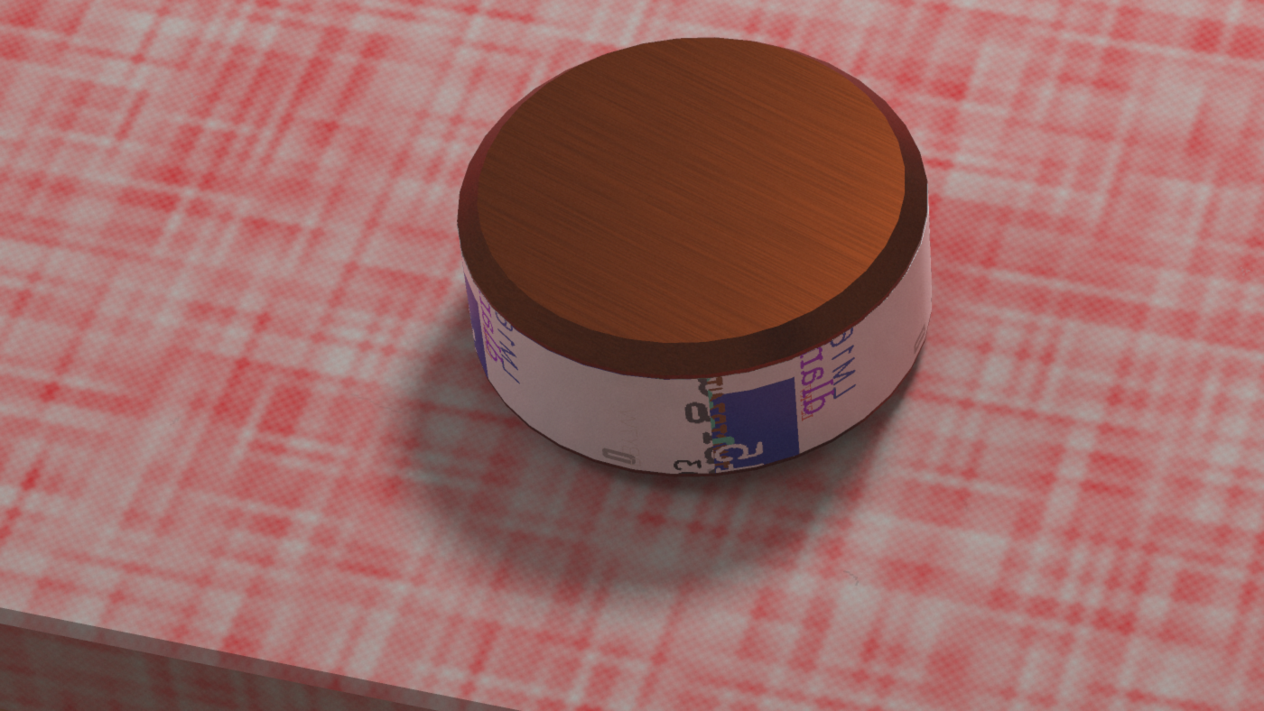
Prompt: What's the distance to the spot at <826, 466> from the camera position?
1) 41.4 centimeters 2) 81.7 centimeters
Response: 2) 81.7 centimeters

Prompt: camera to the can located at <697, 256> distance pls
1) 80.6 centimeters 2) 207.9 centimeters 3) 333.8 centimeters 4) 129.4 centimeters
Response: 1) 80.6 centimeters

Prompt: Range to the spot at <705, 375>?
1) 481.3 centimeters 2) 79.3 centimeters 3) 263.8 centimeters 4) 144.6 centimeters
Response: 2) 79.3 centimeters

